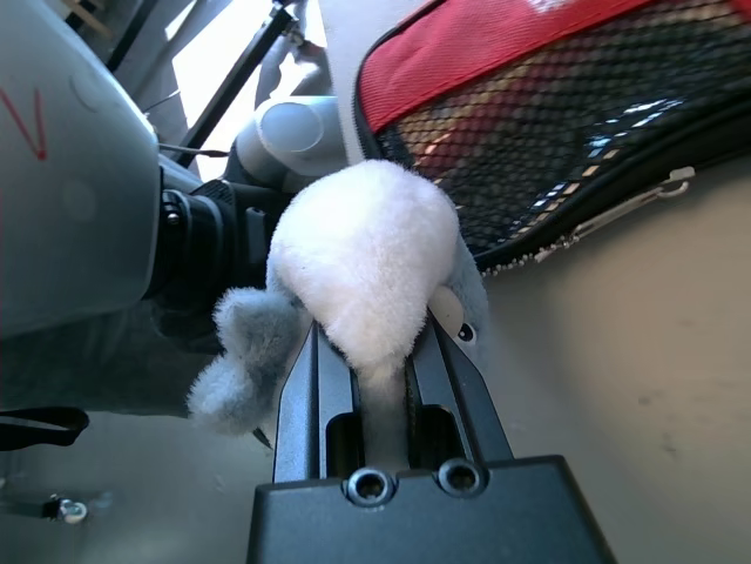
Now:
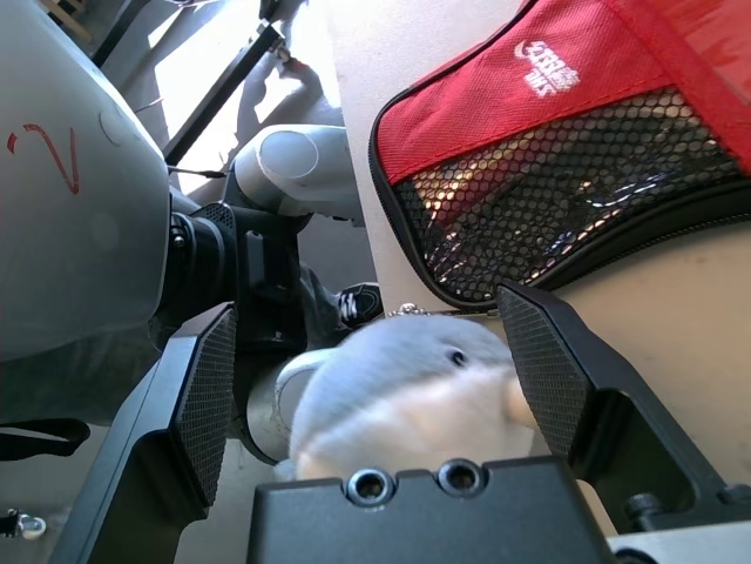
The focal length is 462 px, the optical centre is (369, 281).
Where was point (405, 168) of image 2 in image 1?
[388, 113]
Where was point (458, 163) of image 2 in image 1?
[446, 101]
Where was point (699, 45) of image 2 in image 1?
out of view
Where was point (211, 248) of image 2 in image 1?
[209, 226]
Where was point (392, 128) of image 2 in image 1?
[376, 71]
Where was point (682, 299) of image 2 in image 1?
[720, 244]
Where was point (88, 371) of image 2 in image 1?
[102, 359]
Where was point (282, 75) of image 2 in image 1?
[297, 60]
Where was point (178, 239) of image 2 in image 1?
[172, 216]
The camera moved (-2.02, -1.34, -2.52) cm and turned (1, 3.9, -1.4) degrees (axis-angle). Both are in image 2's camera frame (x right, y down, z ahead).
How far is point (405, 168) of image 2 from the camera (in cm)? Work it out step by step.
Same point in image 1: (388, 113)
Lens distortion: small
With the camera's turn undone = (388, 113) rotated by (-1, -3.9, 1.4) degrees = (360, 122)
Parallax in y = 122 - 168 = -46 px
Pixels from centre = 122 - 281 = -159 px
Depth = (focal length · move down - pixels from centre · move ahead) / parallax = (462 · (-1.34) - (-159) · (-2.52)) / (-46) = (-619.08 - 400.68) / (-46) = -1019.76 / (-46) = 22.2 cm
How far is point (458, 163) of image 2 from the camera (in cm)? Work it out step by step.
Same point in image 1: (446, 101)
Lens distortion: small
With the camera's turn undone = (446, 101) rotated by (-1, -3.9, 1.4) degrees = (418, 113)
Parallax in y = 113 - 163 = -50 px
Pixels from centre = 113 - 281 = -168 px
Depth = (focal length · move down - pixels from centre · move ahead) / parallax = (462 · (-1.34) - (-168) · (-2.52)) / (-50) = (-619.08 - 423.36) / (-50) = -1042.44 / (-50) = 20.8 cm
